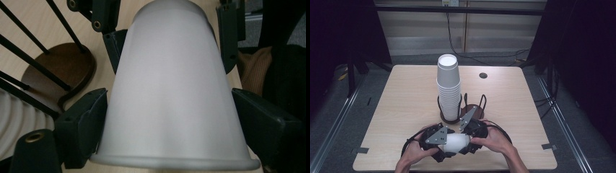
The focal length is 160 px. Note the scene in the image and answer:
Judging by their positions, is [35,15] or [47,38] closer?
[47,38]

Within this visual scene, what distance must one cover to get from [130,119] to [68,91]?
0.563 ft

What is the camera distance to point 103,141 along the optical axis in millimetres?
67

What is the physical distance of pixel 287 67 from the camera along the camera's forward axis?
0.222m

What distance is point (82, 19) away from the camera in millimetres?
309

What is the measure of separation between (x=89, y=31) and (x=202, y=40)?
10.08 inches

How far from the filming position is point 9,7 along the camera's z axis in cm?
37.8

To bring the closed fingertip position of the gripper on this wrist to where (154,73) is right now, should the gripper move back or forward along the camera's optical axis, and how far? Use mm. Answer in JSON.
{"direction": "back", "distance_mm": 44}

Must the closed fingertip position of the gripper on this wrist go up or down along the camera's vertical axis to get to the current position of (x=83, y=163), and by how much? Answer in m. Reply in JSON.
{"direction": "down", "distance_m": 0.026}

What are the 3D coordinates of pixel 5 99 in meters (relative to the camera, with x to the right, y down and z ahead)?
(-0.124, 0.011, 0.130)

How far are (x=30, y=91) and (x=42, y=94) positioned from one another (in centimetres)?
2.1

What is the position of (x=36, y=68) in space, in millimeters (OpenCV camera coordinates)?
(-120, -19, 161)

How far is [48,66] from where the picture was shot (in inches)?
9.09

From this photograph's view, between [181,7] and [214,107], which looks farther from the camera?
[181,7]

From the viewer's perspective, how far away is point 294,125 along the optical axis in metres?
0.055

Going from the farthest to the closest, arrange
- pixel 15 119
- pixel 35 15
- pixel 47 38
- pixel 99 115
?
1. pixel 35 15
2. pixel 47 38
3. pixel 15 119
4. pixel 99 115

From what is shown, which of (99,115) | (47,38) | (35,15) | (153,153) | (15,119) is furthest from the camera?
(35,15)

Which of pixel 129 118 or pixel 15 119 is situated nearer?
pixel 129 118

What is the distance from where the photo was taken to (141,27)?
0.295 ft

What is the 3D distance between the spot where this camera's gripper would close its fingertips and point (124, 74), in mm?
45

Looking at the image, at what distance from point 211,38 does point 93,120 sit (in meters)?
0.077

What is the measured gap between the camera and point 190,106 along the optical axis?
0.061 m

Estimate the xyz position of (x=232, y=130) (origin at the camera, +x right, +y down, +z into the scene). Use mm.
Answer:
(31, 17, 61)

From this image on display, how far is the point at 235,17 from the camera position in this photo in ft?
0.268

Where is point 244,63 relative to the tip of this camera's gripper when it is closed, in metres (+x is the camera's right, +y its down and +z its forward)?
(0.142, -0.046, 0.146)

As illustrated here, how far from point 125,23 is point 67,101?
165 mm

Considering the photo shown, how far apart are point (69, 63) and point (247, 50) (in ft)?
1.112
